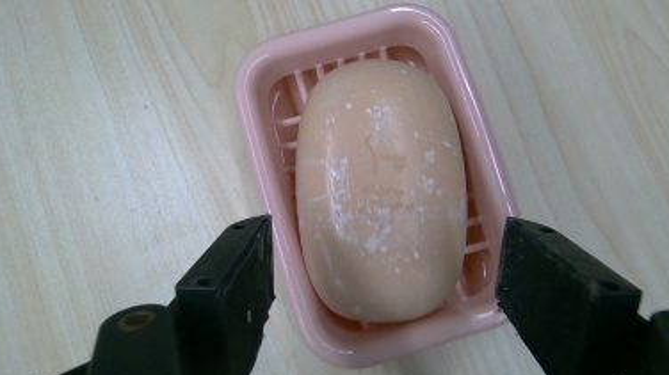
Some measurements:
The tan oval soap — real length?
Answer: ~88 millimetres
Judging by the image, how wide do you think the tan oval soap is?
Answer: ~56 millimetres
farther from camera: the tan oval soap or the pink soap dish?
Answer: The pink soap dish
